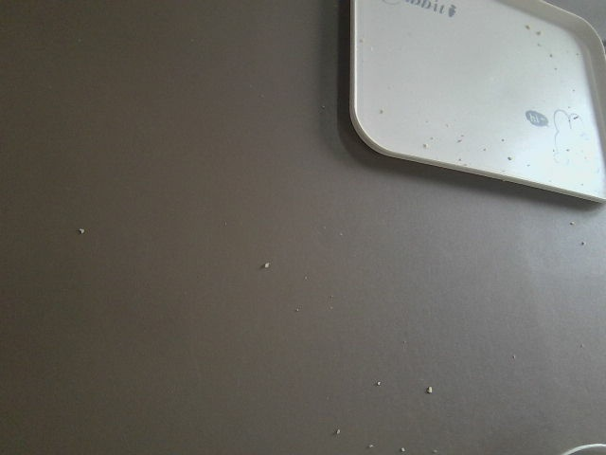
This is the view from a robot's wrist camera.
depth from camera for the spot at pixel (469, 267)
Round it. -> roughly 35 cm
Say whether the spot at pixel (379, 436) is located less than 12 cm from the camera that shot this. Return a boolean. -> false
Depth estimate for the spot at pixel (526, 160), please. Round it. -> roughly 40 cm
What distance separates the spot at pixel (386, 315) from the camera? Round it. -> roughly 31 cm
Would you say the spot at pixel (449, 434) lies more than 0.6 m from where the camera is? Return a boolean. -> false
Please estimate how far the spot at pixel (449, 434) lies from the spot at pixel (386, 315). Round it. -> roughly 9 cm
